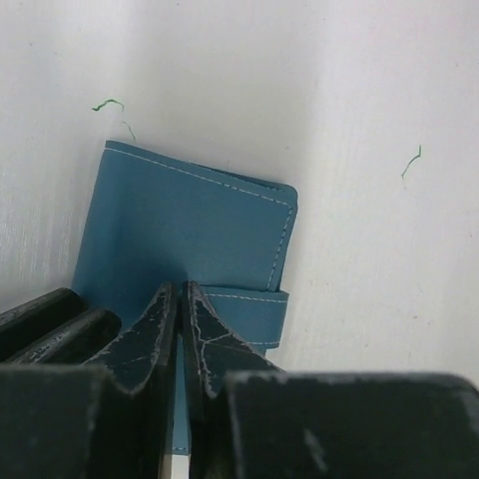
Project the fingertip-to-blue wallet vector onto the approach axis: how long is it? Give it in cm. Reply in plain English. About 2.4 cm.
Sideways adjustment for the blue wallet? Give it in cm. Reply in plain English. That's 0.5 cm to the right.
